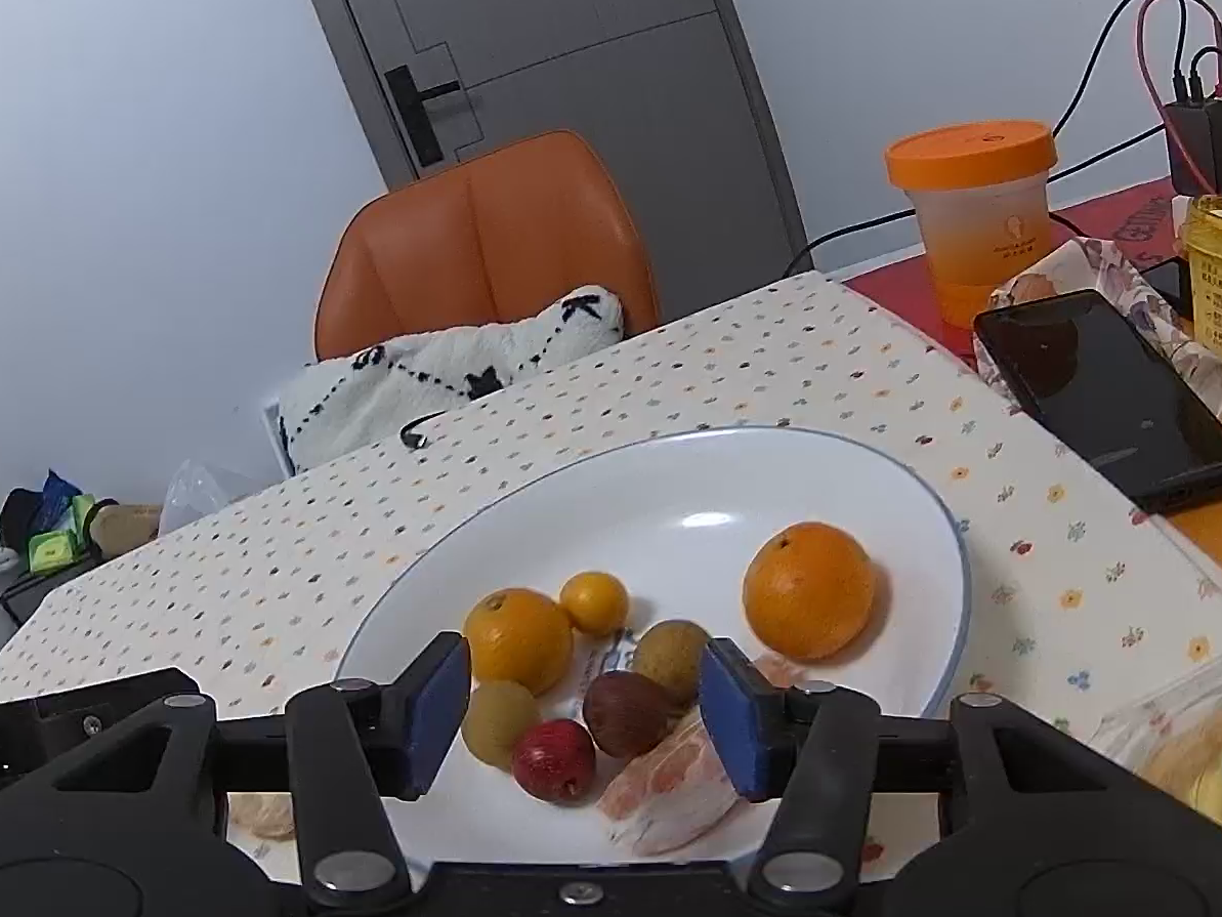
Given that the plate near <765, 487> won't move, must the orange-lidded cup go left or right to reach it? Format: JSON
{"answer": "left"}
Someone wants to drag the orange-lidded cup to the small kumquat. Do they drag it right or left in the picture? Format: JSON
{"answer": "left"}
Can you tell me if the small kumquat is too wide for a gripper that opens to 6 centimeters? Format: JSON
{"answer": false}
